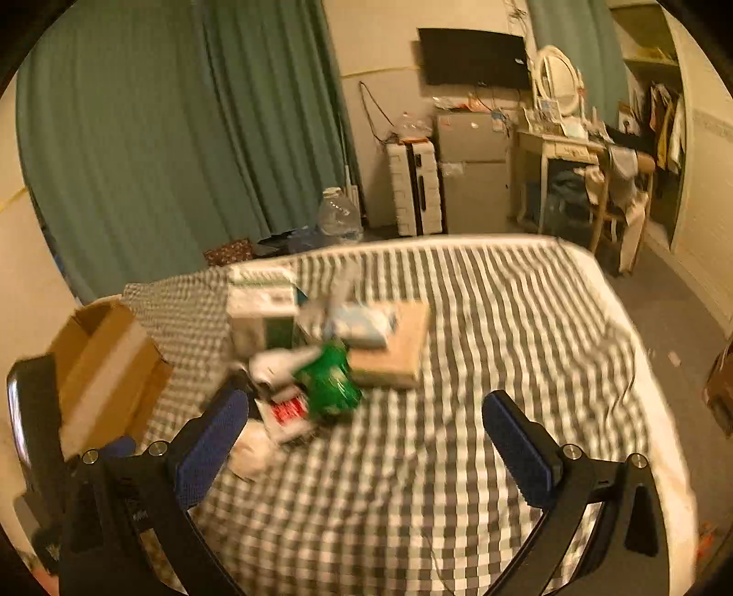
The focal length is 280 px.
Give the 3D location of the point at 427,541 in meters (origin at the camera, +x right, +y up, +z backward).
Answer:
(0.048, -0.187, -0.165)

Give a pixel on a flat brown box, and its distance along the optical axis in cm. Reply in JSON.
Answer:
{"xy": [394, 348], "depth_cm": 28.5}

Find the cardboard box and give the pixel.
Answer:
[103, 366]

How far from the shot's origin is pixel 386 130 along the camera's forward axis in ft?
5.34

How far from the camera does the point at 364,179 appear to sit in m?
1.87

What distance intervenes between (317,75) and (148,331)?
1.90 meters

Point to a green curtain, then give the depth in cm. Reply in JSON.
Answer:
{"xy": [174, 128], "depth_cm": 113.7}

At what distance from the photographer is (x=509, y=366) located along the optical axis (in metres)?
0.27

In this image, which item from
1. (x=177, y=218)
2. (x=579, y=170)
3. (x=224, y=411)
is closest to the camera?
(x=224, y=411)

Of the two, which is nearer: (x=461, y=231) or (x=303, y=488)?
(x=303, y=488)

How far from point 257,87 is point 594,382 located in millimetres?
2306

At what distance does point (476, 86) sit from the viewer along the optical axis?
4.319 feet

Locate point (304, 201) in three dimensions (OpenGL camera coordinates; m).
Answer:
(-0.483, 0.825, -2.057)

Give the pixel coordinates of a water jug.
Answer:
(339,213)

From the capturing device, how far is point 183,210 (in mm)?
1347

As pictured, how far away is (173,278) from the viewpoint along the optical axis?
540 millimetres

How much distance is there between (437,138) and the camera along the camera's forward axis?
1332 mm

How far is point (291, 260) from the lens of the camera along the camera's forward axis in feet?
1.62

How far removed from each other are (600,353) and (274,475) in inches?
14.73

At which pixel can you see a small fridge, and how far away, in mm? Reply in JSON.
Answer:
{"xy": [472, 169], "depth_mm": 1391}

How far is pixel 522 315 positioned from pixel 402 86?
1815 millimetres

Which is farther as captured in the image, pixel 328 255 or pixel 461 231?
pixel 461 231

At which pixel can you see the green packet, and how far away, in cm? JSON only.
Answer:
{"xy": [327, 385], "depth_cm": 26.3}
